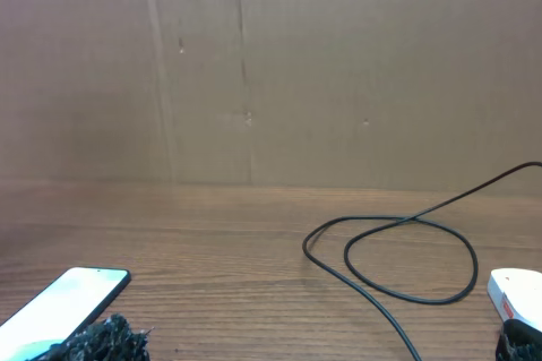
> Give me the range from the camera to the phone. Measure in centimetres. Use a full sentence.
The phone has a depth from the camera of 36.2 centimeters.
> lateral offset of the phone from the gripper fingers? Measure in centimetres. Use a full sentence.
The lateral offset of the phone from the gripper fingertips is 25.4 centimeters to the left.
